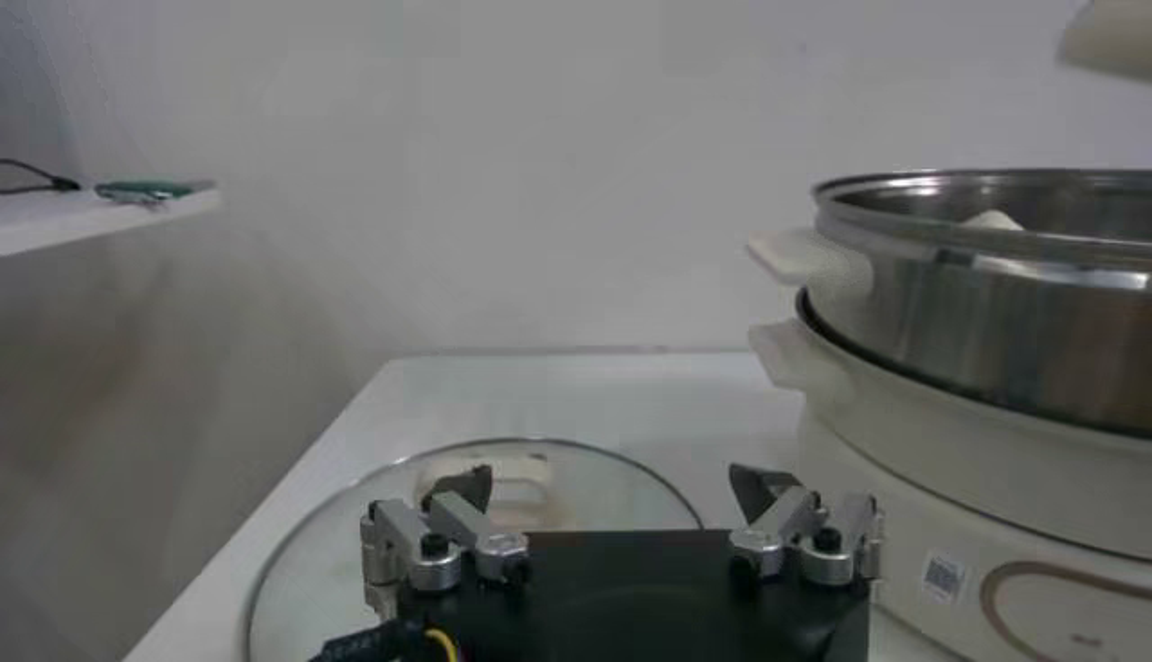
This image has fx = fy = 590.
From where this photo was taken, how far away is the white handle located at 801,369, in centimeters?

Approximately 31.7 centimeters.

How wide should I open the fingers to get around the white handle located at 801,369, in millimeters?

Approximately 32 millimeters.

